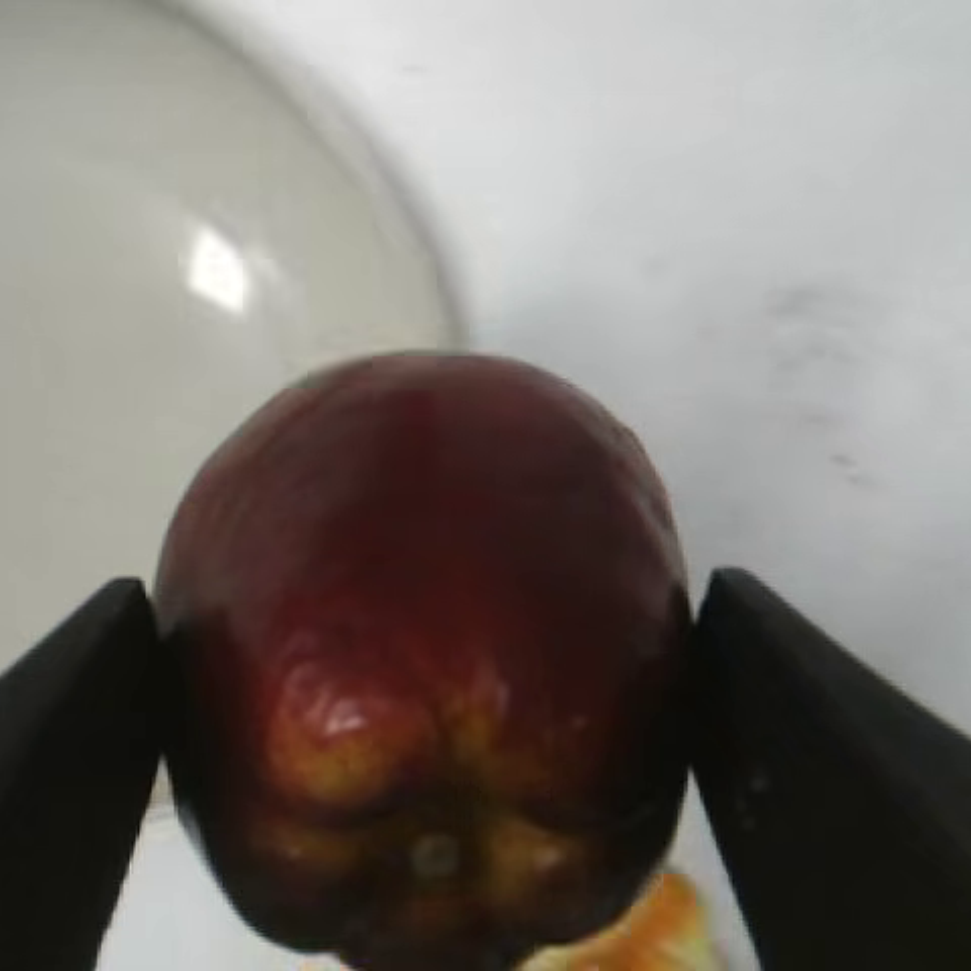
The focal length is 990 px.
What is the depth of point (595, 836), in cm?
10.0
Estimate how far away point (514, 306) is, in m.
0.24
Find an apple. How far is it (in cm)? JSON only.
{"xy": [421, 597], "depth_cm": 9.7}
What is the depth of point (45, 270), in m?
0.25
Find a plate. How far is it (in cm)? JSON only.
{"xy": [79, 233], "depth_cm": 24.5}
